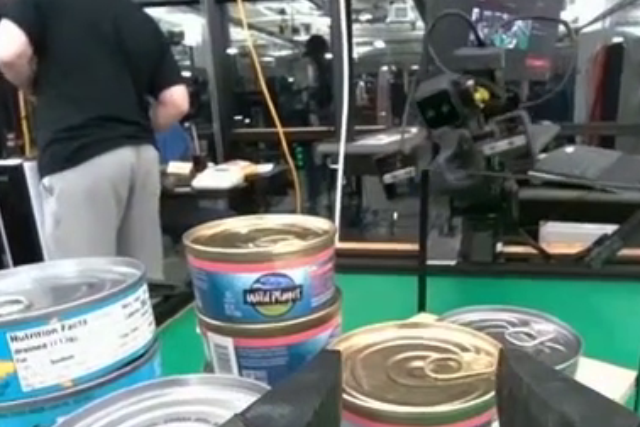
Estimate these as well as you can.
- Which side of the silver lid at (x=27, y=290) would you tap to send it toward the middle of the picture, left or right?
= left
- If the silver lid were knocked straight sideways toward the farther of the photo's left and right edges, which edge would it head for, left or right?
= right
